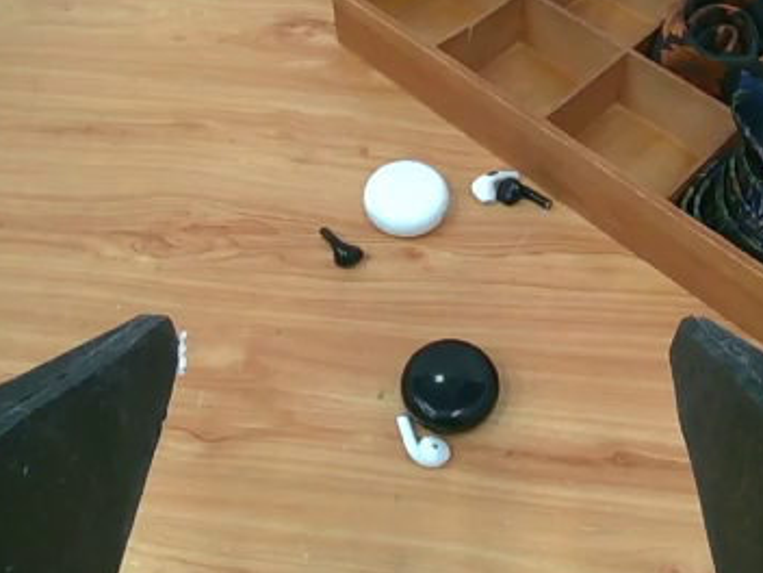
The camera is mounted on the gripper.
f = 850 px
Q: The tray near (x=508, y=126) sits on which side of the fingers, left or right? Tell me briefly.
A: Compared with the jaws, the tray near (x=508, y=126) is off to the right.
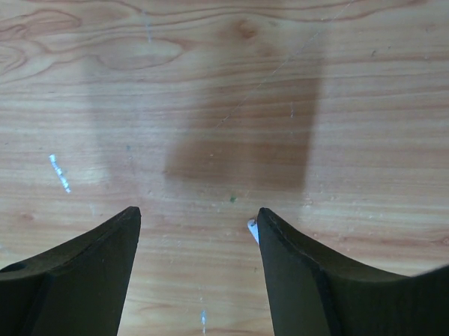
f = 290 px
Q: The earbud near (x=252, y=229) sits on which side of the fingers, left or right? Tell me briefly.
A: Compared with the jaws, the earbud near (x=252, y=229) is off to the right.
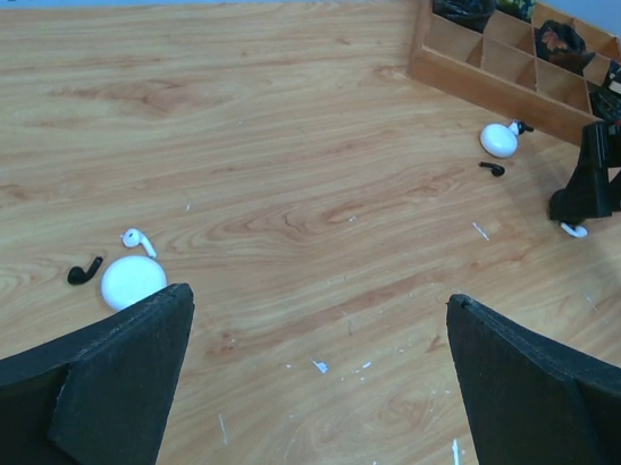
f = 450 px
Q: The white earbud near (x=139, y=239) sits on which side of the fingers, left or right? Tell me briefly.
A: Compared with the jaws, the white earbud near (x=139, y=239) is off to the left.
